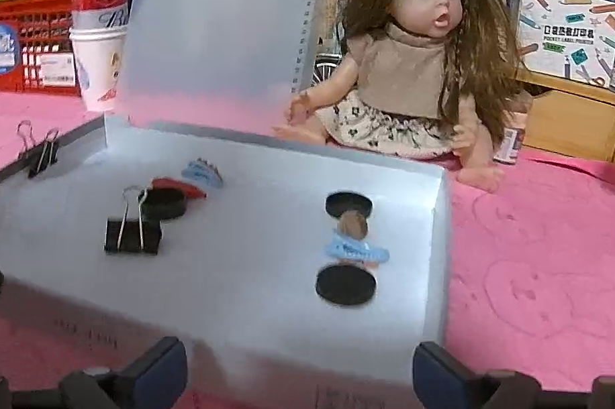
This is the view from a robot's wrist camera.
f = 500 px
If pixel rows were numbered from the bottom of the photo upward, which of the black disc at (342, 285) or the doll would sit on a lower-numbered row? The black disc.
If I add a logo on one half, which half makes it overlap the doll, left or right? Right.
